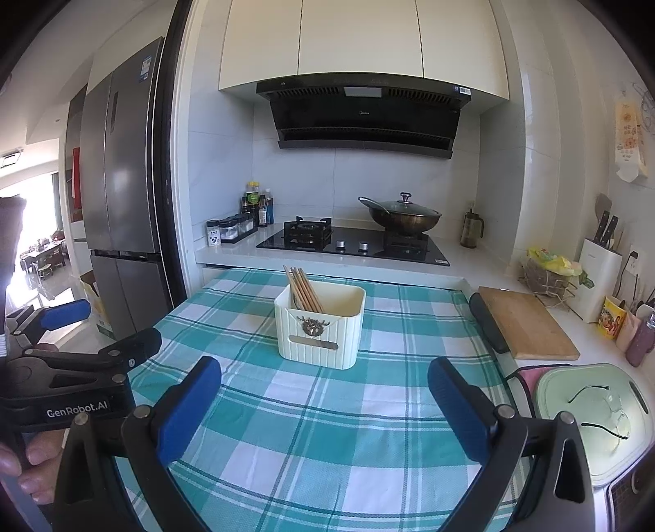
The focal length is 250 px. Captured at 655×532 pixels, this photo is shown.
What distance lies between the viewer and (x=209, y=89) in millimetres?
748

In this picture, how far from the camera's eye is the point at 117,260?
100.7 centimetres

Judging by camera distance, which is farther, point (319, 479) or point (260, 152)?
point (260, 152)

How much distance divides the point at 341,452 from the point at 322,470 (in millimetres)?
41

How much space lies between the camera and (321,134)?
1062 mm

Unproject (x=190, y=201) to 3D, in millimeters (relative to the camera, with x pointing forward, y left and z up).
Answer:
(846, 516, 320)

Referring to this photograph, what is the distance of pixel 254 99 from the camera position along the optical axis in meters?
1.02

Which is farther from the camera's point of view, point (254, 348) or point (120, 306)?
point (120, 306)

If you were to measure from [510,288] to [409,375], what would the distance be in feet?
1.76

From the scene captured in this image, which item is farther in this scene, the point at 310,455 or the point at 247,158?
the point at 247,158

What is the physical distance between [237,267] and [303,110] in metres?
0.78

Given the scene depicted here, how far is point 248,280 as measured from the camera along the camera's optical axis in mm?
823

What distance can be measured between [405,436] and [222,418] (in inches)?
11.54

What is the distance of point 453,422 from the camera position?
3.35 inches

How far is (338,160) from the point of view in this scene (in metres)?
1.20

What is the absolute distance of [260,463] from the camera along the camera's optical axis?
280 mm

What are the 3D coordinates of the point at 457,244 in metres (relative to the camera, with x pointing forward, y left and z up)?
(1.114, -0.664, 0.191)

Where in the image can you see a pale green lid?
[593,413]
